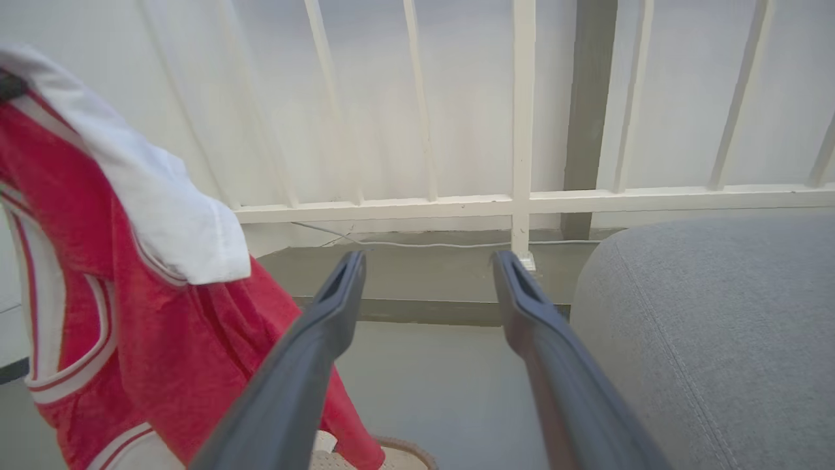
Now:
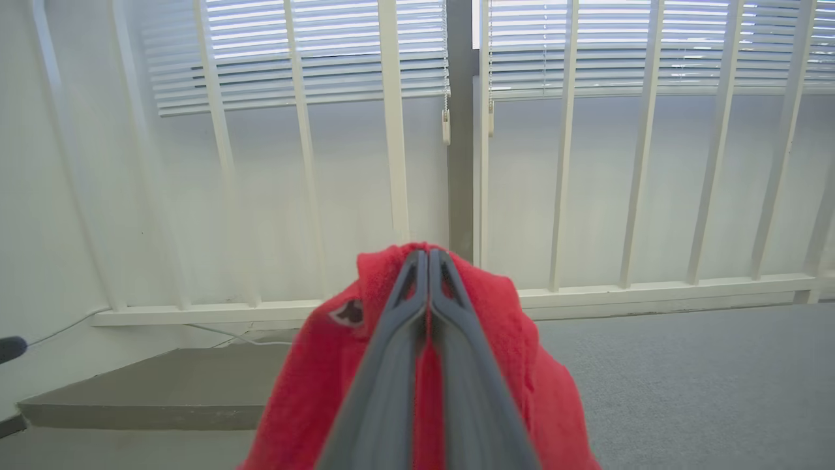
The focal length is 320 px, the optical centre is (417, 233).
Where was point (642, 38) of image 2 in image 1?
out of view
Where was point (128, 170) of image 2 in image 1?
[221, 65]
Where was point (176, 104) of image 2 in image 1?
out of view
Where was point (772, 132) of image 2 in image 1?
out of view
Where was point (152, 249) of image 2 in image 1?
[256, 150]
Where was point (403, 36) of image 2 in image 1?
out of view
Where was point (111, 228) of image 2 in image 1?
[216, 128]
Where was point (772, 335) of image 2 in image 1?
out of view
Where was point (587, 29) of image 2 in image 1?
out of view
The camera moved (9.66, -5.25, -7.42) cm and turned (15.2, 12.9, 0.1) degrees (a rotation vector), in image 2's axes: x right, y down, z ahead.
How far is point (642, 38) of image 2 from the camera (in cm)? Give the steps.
Same point in image 1: out of view, so can't triangulate
Depth by eye ≈ 72.7 cm
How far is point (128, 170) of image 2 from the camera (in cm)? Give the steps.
Same point in image 1: (221, 65)
Lens distortion: too large to triangulate
Depth by eye ≈ 83.3 cm
